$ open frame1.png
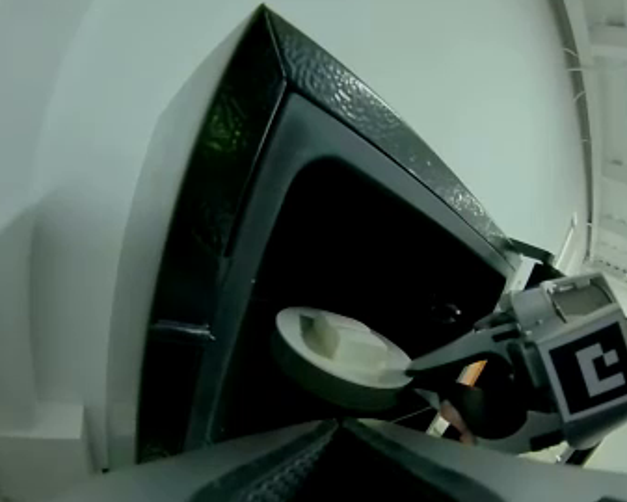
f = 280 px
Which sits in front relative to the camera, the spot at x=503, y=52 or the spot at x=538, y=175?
spot at x=503, y=52
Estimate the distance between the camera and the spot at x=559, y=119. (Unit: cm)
145.2
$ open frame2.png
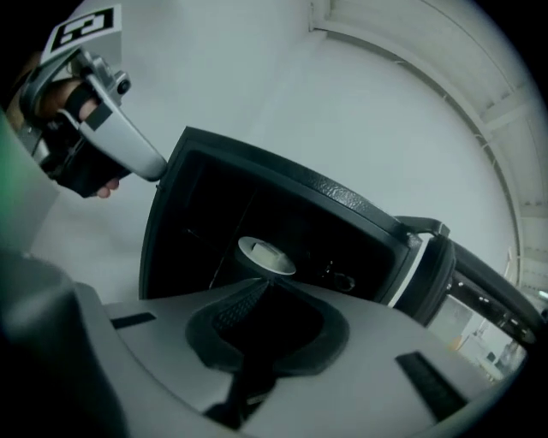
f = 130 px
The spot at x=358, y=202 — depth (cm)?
12.2
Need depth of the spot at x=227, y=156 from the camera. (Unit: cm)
14.6
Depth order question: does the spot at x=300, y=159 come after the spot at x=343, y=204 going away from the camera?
yes
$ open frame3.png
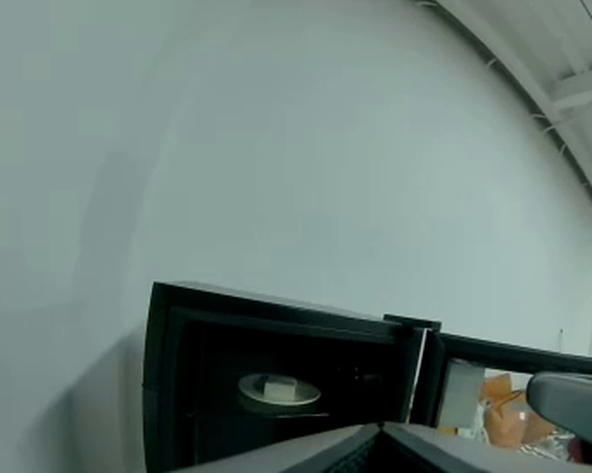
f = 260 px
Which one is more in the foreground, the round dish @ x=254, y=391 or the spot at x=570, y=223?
round dish @ x=254, y=391
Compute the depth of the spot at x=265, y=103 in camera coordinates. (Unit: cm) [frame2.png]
61.3
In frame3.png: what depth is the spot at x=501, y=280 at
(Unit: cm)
108.5
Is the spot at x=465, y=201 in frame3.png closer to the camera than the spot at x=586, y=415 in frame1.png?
no
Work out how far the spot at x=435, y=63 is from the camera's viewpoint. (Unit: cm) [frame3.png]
115.5
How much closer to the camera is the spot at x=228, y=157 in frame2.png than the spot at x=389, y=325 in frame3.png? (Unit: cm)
19.0
